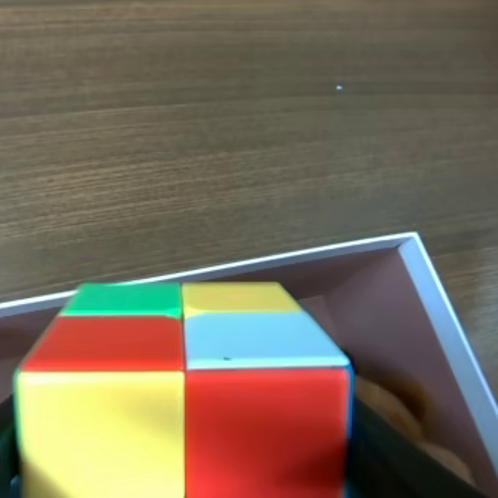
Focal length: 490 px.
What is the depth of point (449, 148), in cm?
35.7
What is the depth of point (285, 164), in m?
0.325
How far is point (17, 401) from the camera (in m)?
0.071
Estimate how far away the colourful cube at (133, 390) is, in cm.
7.3
